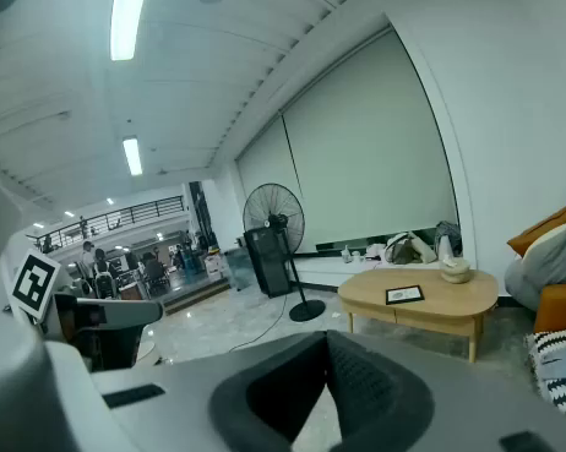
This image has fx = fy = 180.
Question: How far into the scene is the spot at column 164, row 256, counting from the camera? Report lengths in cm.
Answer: 534.0

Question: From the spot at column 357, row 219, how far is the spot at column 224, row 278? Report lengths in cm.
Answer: 337.0

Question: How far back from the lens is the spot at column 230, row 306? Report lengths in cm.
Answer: 277.5

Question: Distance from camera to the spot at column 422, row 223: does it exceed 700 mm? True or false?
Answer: True.

